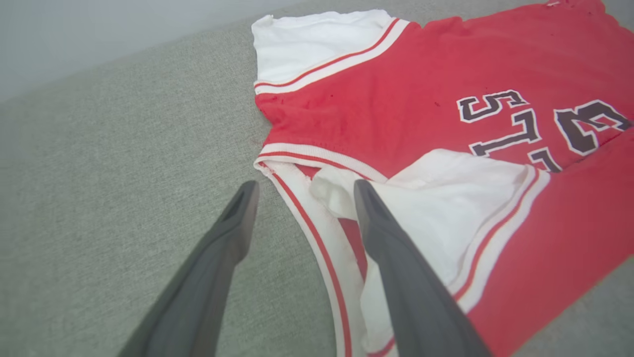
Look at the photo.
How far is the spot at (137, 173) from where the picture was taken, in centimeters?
about 18.0 cm
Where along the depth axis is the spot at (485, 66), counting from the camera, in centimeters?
about 22.4 cm
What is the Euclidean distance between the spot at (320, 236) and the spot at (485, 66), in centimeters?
about 22.3 cm
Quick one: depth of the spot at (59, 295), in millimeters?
about 141 mm
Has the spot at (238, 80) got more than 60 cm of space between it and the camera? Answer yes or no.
no
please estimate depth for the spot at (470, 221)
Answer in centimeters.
about 14.5 cm
